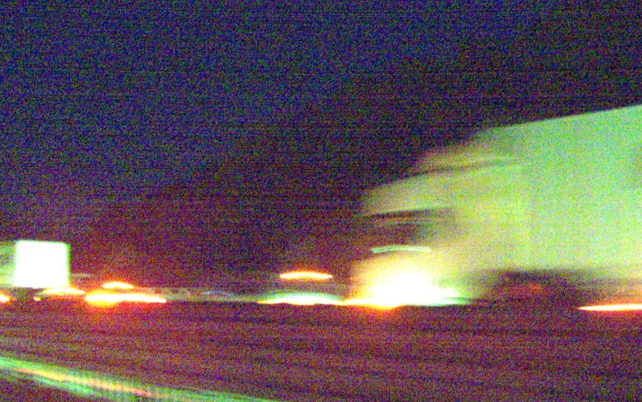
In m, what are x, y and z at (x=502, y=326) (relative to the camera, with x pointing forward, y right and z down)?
(4.18, 1.16, 0.78)

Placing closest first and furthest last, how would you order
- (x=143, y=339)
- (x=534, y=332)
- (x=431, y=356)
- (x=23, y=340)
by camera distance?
(x=534, y=332) → (x=431, y=356) → (x=143, y=339) → (x=23, y=340)

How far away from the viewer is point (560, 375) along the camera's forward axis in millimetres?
3656

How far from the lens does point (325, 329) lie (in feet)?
16.3

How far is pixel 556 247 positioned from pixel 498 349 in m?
7.82

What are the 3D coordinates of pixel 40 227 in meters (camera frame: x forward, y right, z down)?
(38.60, -15.55, 1.52)

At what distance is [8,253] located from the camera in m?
39.0

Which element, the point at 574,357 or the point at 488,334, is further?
the point at 488,334

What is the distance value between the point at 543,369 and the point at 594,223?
7.81 m

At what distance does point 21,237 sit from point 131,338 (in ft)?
113

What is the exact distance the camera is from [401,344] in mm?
4524

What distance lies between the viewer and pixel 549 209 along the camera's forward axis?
37.4 feet

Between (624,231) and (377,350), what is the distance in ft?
24.0

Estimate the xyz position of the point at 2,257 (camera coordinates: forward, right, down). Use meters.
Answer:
(39.23, -17.99, 3.24)

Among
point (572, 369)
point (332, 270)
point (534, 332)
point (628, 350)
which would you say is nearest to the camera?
point (628, 350)

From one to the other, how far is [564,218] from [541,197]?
0.57 metres

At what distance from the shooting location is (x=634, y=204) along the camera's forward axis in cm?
1043

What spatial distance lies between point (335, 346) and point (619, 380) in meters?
2.12

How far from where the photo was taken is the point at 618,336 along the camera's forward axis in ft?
11.4

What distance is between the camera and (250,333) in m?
5.53

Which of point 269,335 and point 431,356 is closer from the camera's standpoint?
point 431,356

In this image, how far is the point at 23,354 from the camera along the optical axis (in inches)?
341

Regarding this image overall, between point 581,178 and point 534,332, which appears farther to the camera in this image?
point 581,178
